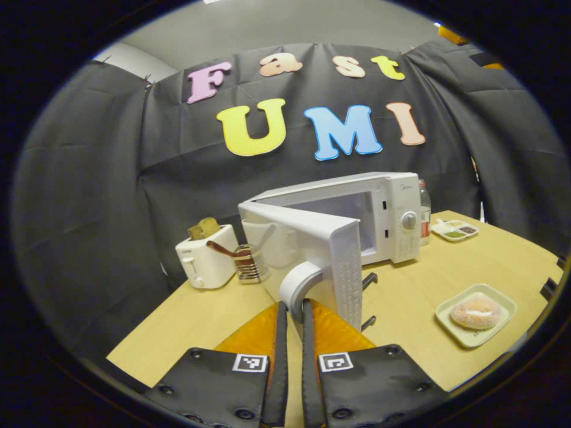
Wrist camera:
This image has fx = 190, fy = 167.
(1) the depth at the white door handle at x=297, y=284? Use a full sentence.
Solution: The white door handle at x=297, y=284 sits 13 cm from the camera.
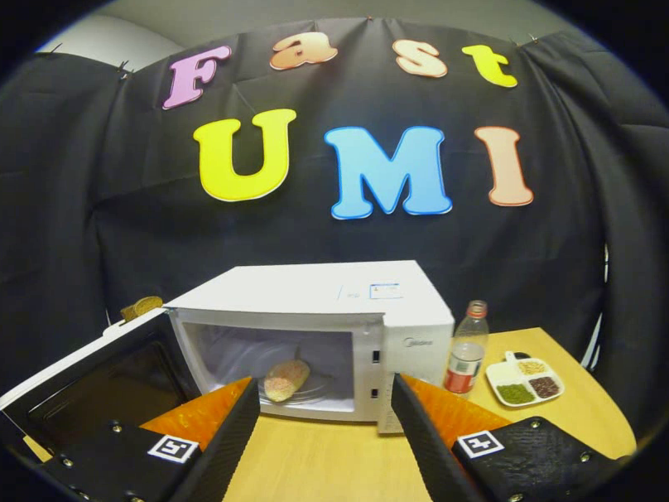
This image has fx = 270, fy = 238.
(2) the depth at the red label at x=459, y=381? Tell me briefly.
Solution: The red label at x=459, y=381 sits 36 cm from the camera.
